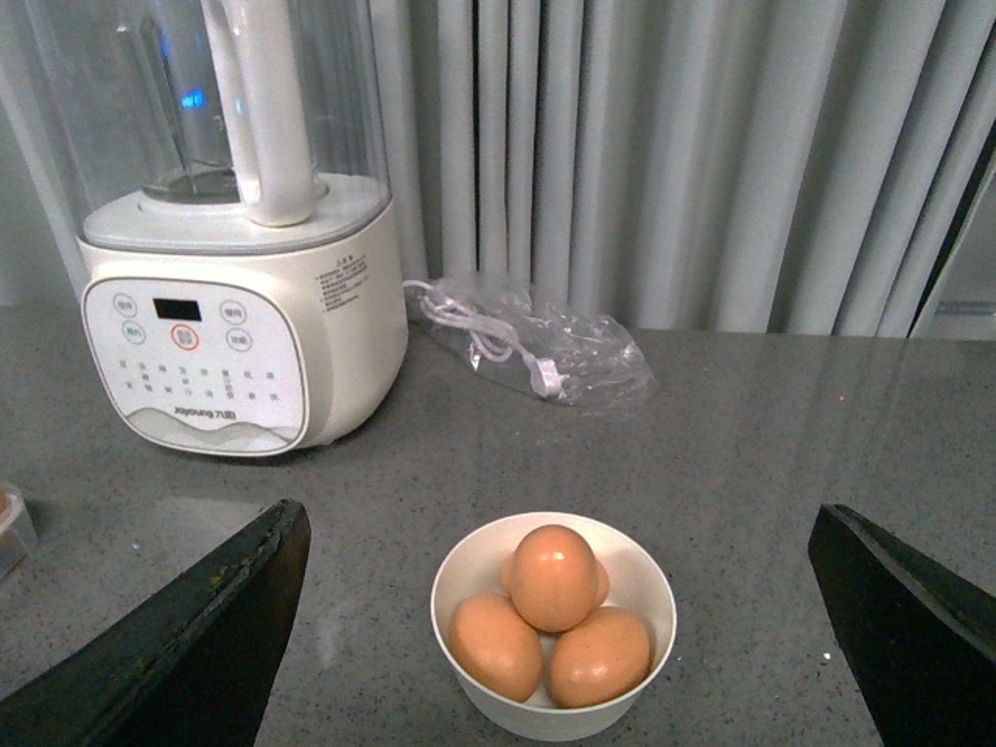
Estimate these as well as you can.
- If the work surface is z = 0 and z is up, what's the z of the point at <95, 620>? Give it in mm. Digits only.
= 0
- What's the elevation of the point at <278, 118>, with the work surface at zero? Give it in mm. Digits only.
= 242
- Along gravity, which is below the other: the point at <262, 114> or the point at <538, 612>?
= point at <538, 612>
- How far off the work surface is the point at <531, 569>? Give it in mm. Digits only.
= 72
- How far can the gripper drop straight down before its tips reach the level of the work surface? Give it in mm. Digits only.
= 223
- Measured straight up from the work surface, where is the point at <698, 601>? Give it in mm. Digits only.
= 0
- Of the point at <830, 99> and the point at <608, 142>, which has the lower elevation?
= point at <608, 142>
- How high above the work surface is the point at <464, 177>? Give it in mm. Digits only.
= 157
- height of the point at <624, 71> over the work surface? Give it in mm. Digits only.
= 251
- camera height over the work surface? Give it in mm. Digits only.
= 293
